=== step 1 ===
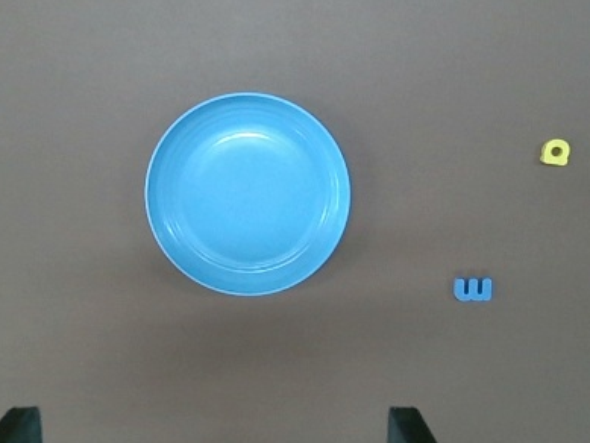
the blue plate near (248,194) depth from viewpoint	58.3 cm.
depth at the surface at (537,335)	63.1 cm.
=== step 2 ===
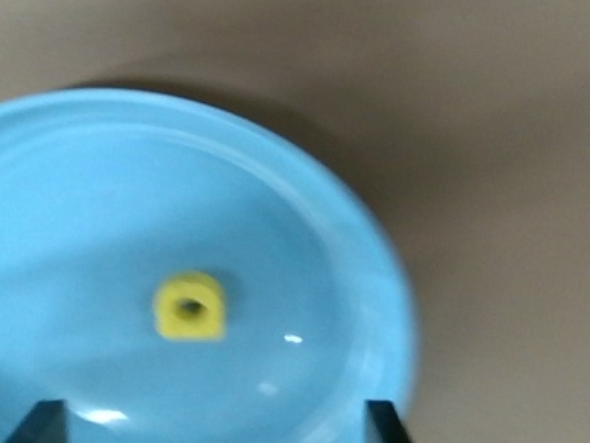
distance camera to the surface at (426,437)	26.6 cm.
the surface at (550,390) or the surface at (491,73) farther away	The surface at (550,390).
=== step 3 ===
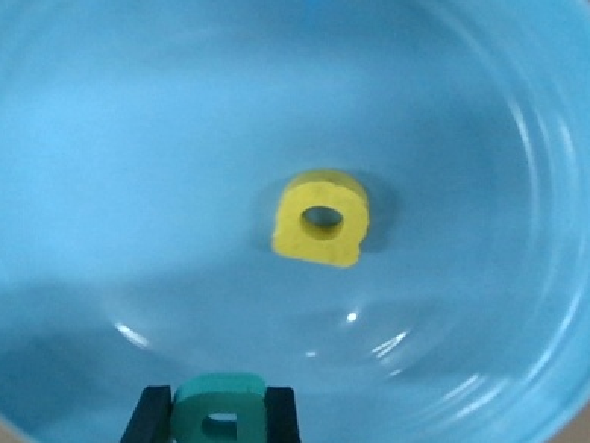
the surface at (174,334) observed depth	18.5 cm.
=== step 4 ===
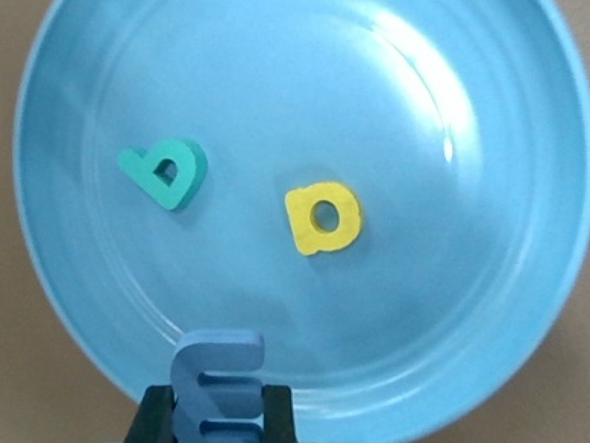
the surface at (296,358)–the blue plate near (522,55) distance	12.8 cm.
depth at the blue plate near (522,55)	18.3 cm.
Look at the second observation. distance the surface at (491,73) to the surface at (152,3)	11.2 cm.
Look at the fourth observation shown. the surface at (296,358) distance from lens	22.0 cm.
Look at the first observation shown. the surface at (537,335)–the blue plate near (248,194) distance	33.5 cm.
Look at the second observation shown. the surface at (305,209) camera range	19.8 cm.
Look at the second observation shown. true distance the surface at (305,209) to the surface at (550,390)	14.2 cm.
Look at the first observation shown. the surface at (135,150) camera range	57.4 cm.
